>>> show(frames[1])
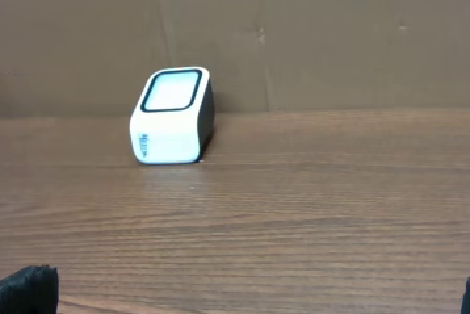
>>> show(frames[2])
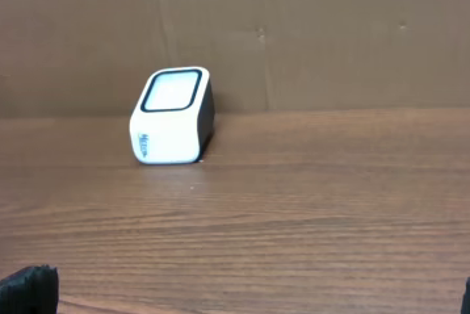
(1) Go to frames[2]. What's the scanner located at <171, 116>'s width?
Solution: Somewhere near 0.110 m.
